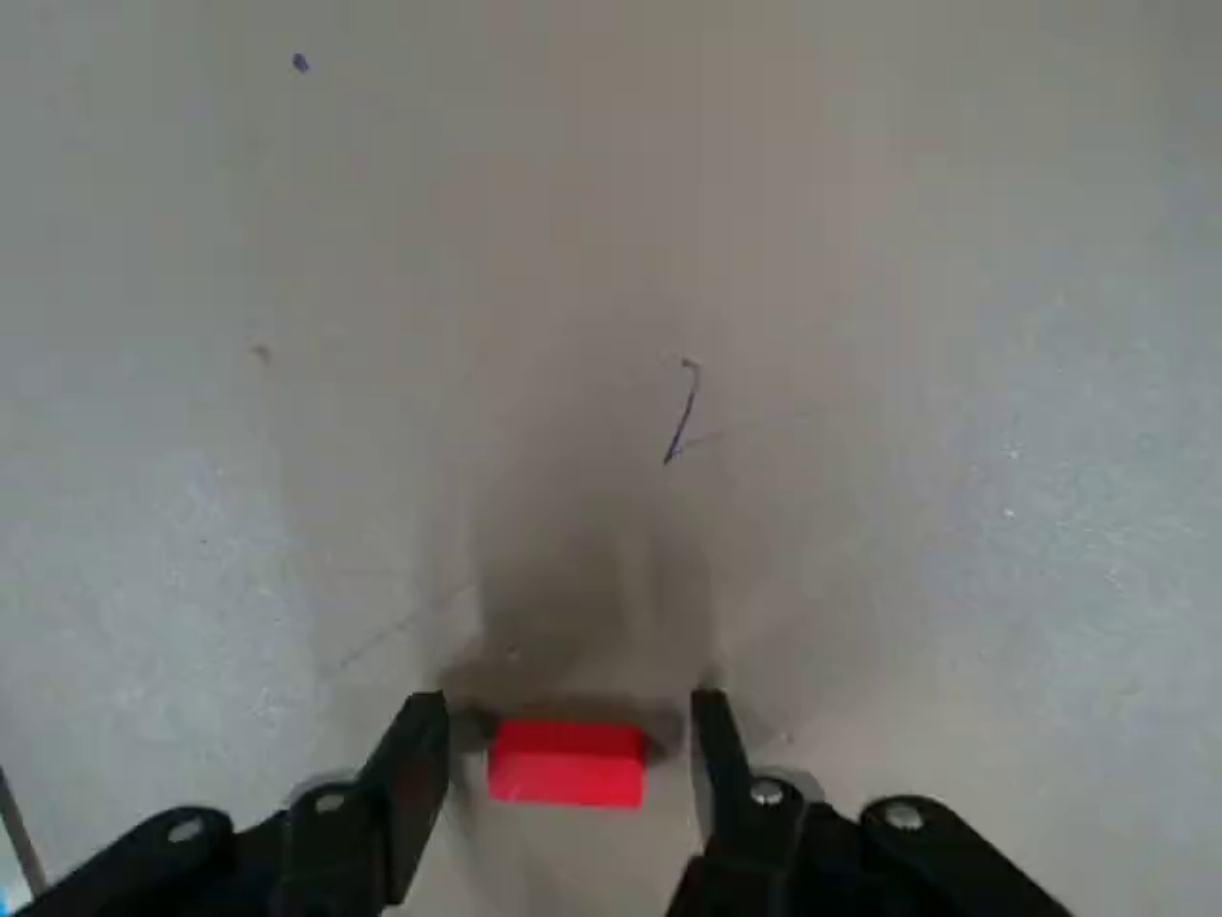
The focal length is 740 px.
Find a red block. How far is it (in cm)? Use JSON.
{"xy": [554, 763], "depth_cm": 14.9}
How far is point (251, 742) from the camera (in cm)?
16.2
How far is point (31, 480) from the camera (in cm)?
15.5
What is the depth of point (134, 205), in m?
0.143
